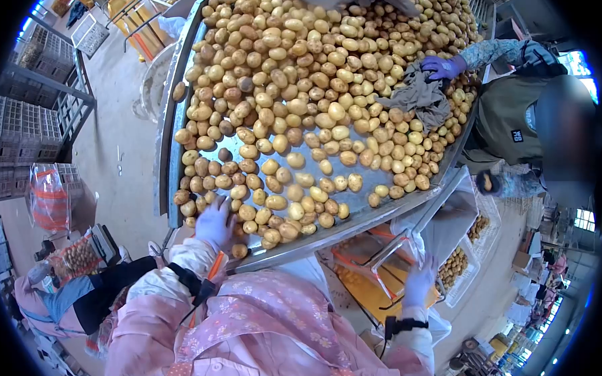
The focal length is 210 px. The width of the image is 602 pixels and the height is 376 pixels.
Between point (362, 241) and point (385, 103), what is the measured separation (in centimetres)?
106.3

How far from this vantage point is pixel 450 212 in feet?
2.864

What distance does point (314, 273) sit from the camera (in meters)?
0.536

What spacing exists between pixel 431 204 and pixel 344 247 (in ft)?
2.146

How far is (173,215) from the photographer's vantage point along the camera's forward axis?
19.67 inches

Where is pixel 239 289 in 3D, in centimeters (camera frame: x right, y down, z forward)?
(-12.6, 21.0, 37.5)

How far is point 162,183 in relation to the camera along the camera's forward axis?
0.469 meters

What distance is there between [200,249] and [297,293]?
0.735ft

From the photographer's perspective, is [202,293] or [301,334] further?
[202,293]

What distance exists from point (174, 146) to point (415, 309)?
2.499ft

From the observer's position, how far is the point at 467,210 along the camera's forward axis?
2.572 ft

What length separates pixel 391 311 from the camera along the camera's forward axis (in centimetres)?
69.2

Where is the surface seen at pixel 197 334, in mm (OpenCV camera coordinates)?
(-143, 208, 206)

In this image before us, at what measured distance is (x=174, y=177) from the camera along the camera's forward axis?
19.20 inches

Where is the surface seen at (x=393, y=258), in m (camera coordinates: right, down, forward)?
(0.649, 0.490, 1.274)

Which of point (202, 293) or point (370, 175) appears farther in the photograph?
point (370, 175)

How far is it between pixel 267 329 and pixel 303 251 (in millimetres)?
319

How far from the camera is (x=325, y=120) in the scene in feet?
1.694

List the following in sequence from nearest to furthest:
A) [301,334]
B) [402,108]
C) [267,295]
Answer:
[301,334]
[267,295]
[402,108]

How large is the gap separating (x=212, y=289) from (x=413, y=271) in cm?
51.2

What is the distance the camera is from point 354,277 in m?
1.299

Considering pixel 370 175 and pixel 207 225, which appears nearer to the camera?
pixel 207 225

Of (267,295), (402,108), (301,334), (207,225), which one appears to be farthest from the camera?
(402,108)
